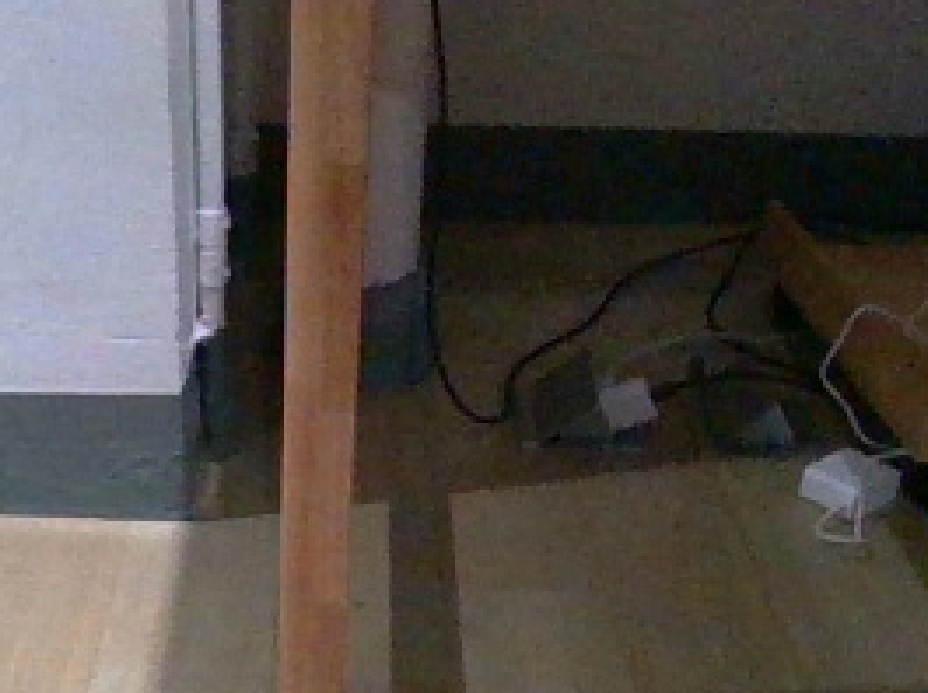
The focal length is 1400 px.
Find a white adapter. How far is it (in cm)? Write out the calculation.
Pixel: (849, 484)
Edges: (808, 463), (887, 502)
Span in the image = sqrt((887 - 808)^2 + (502 - 463)^2) = 88 px
Actual span: about 7.0 cm
Depth = focal length * actual span / span in the image = 1400 * 7.0 / 88 = 111.4 cm
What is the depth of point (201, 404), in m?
1.165
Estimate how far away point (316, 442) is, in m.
0.758
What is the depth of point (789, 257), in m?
1.477
